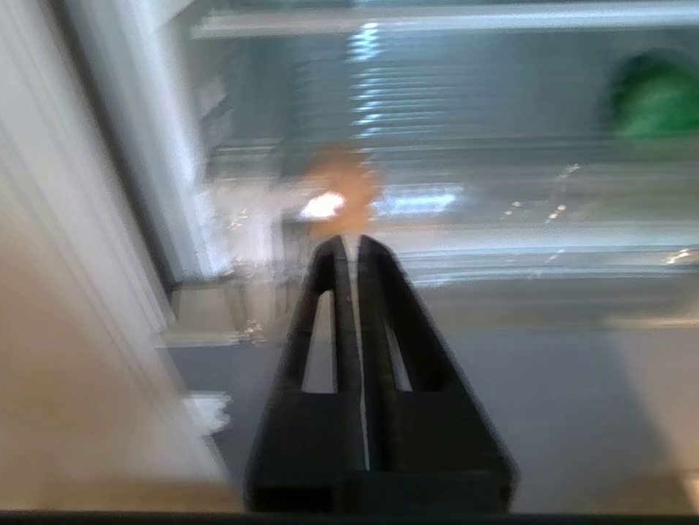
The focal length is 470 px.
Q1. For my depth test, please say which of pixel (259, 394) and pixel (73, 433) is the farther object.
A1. pixel (73, 433)

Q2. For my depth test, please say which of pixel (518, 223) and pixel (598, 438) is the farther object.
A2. pixel (598, 438)

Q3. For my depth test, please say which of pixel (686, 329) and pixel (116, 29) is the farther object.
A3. pixel (686, 329)

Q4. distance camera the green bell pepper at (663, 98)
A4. about 41.7 centimetres

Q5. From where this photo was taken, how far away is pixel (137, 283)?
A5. about 45.4 centimetres

